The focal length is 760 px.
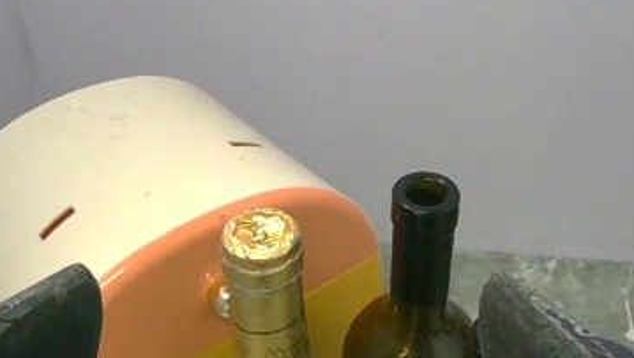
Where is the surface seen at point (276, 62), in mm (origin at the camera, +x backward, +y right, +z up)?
(-648, -34, 98)

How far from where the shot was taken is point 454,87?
2.079ft

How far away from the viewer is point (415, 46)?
0.620 metres

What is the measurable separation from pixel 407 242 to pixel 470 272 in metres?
0.381

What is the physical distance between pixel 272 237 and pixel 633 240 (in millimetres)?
527

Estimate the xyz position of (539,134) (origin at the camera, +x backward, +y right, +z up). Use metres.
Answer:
(-0.646, 0.188, 0.037)

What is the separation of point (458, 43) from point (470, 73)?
0.094 ft

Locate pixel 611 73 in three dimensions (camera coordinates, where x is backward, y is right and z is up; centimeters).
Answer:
(-60.5, 23.4, 8.4)

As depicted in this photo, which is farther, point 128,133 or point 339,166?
point 339,166

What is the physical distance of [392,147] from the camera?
67.6 cm

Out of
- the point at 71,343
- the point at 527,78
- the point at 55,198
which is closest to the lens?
the point at 71,343

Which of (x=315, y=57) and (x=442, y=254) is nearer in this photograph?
(x=442, y=254)

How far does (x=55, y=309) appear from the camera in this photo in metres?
0.122

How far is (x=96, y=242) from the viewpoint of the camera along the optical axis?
378mm

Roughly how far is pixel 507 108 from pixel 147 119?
31.7cm

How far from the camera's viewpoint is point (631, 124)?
62.7 centimetres

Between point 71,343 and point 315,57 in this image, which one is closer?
point 71,343

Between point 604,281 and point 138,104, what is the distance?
44.6 cm

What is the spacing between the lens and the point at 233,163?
1.388 feet

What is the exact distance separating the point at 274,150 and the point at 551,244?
1.165ft

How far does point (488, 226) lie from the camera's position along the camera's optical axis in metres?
0.707

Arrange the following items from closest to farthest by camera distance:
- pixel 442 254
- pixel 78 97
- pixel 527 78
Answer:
pixel 442 254
pixel 78 97
pixel 527 78

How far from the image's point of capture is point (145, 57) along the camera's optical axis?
26.23 inches
